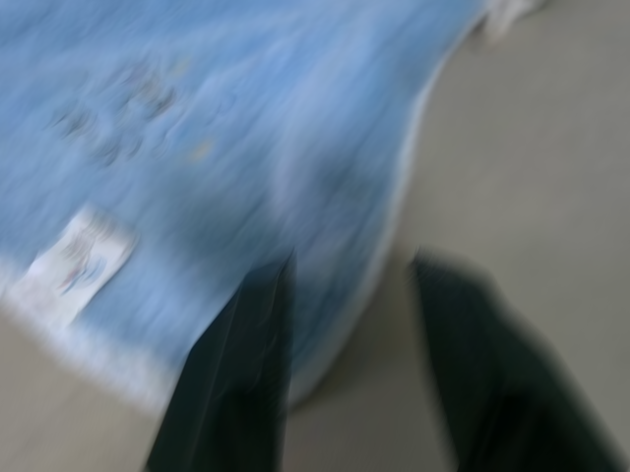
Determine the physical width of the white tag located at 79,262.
2.6 centimeters, roughly.

